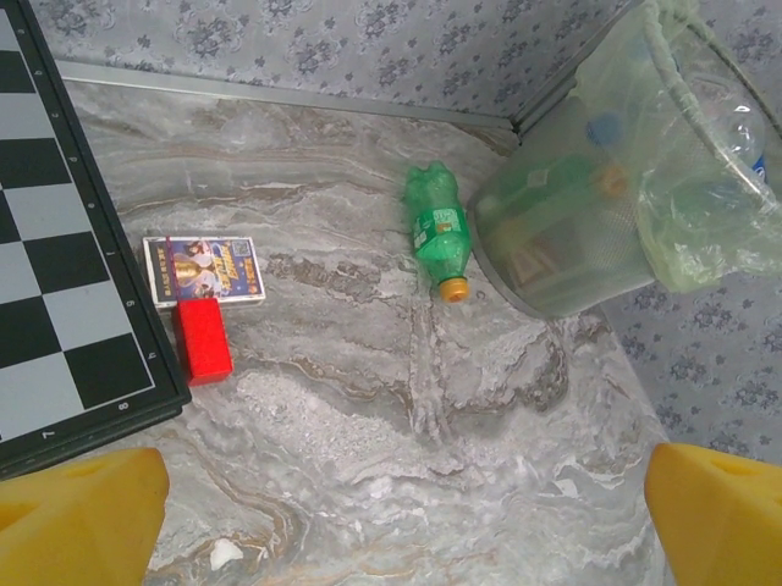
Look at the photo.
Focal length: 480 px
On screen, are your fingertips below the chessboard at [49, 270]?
Yes.
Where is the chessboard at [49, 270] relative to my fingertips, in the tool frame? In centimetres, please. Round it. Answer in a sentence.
Go 23 centimeters to the left, 5 centimeters down and 21 centimeters forward.
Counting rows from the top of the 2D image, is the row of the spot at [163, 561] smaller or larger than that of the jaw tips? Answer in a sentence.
The row number is larger for the spot at [163, 561].
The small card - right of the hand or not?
no
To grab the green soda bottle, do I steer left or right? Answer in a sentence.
With the gripper as reference, the green soda bottle sits to the right.
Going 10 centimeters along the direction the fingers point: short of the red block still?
yes
